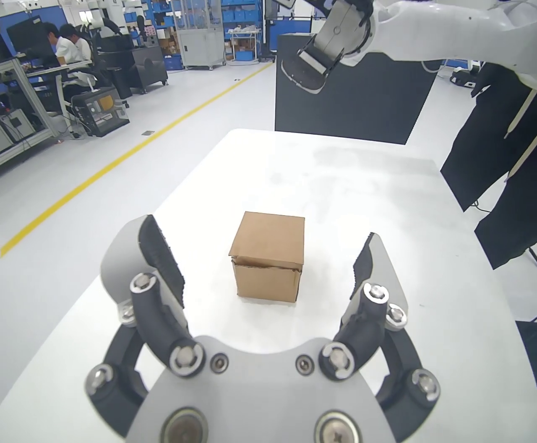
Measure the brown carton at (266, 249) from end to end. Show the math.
True size ≈ 11.2 cm
Endpoints: (262, 298), (270, 214)
Size in the image = √((270 − 262)² + (298 − 214)²) = 84 px
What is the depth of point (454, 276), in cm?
28.5
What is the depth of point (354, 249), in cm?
32.8
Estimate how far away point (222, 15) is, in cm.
533.6
